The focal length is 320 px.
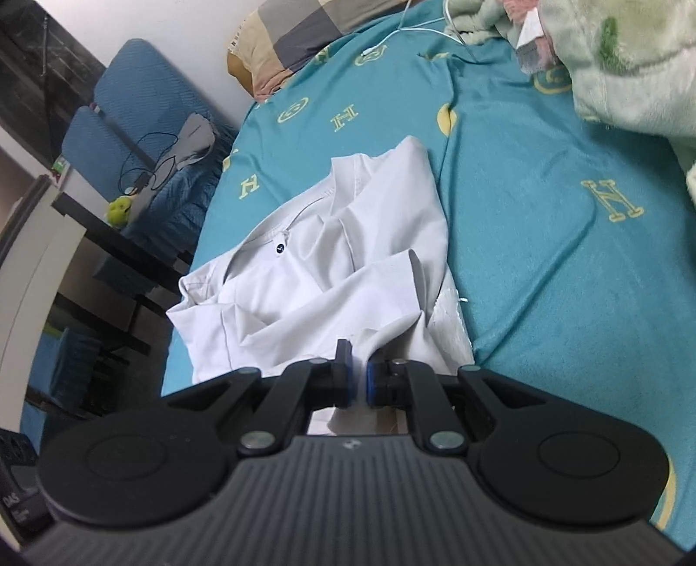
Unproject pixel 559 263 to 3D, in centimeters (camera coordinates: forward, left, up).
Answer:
(17.9, -13.2, 0.5)

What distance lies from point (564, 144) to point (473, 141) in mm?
88

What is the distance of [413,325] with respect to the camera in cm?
14.7

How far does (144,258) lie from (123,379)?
1.16 meters

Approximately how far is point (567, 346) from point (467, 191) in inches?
5.76

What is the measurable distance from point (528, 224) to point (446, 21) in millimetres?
512

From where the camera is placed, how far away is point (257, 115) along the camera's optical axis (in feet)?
2.14

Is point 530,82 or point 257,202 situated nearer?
point 530,82

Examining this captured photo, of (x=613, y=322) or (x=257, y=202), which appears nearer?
(x=613, y=322)

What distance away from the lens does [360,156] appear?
30.1 centimetres

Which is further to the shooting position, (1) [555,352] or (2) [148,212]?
(2) [148,212]

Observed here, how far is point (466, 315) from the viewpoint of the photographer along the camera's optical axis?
191 mm

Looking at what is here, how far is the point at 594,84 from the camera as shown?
16.3cm

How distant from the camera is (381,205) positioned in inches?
9.57

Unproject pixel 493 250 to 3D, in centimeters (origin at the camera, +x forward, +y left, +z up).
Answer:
(20.7, -9.5, 1.3)

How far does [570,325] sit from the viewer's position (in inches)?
6.15

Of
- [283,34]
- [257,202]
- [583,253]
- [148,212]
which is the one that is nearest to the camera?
[583,253]

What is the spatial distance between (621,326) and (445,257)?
12.5 cm

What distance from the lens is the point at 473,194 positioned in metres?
0.24

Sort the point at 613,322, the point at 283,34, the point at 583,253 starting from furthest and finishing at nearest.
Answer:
the point at 283,34, the point at 583,253, the point at 613,322

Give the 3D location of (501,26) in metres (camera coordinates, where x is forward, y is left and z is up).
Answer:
(0.335, -0.215, 0.356)

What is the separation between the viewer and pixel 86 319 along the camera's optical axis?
1.10 metres

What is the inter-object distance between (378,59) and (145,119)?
3.436 ft
